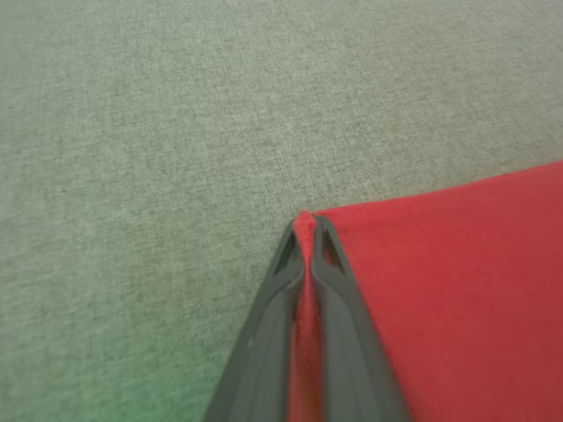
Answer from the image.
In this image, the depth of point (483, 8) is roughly 15 cm.
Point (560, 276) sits 9 cm from the camera.
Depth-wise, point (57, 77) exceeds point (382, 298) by 4 cm.
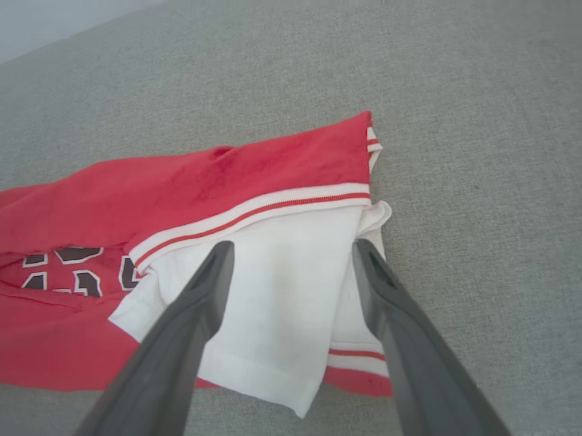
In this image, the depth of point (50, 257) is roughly 23 cm.
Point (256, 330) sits 17 cm from the camera.
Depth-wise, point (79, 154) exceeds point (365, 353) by 13 cm.
